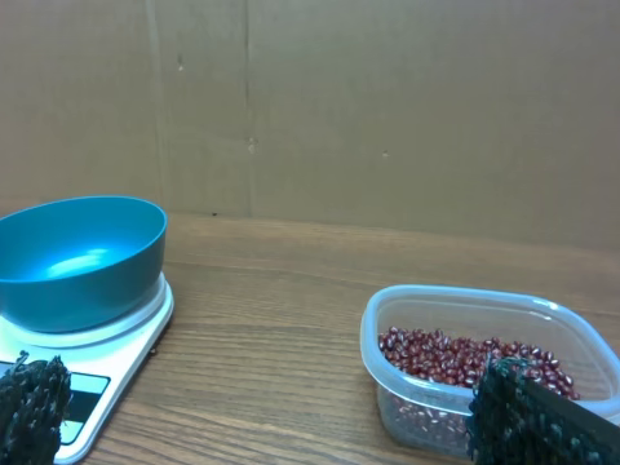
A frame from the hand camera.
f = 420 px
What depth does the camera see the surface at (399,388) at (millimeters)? It's 255 millimeters away.
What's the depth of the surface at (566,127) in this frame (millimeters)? 541 millimeters, roughly.
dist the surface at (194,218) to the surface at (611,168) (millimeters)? It comes to 565 millimeters.
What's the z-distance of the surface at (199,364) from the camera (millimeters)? The surface at (199,364) sits about 357 millimeters away.
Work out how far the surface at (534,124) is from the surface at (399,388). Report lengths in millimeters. The distance is about 432 millimeters.
